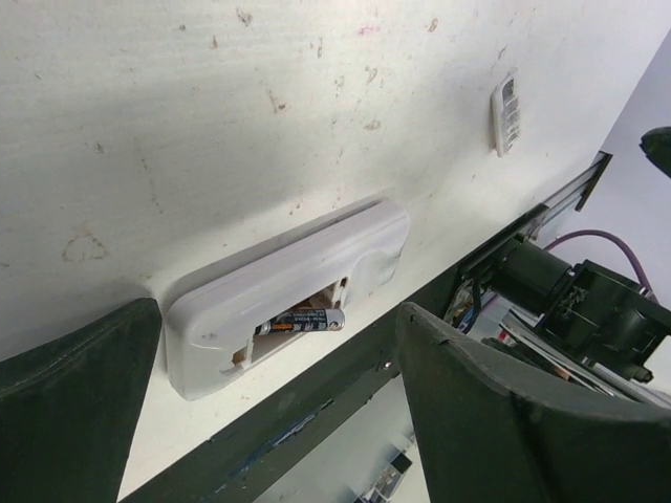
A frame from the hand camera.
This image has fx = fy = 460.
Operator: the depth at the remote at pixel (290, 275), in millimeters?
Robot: about 172 millimetres
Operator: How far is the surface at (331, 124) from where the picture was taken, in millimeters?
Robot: about 169 millimetres
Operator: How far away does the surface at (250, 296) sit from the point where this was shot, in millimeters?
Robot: about 158 millimetres
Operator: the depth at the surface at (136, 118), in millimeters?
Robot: about 109 millimetres
